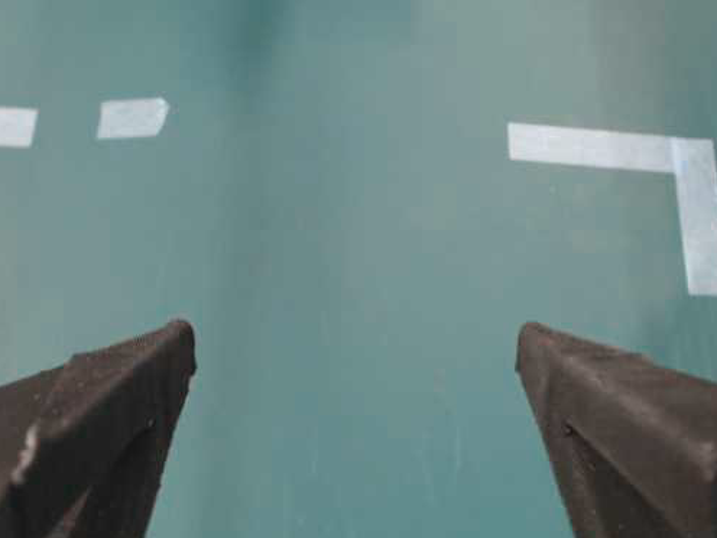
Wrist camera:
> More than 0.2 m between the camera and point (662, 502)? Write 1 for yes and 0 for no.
0
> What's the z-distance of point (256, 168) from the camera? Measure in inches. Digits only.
14.8
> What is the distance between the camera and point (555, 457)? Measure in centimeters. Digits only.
13.8
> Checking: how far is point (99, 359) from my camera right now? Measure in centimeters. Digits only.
12.7
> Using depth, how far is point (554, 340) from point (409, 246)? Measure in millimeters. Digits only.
227
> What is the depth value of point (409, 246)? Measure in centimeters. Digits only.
36.5
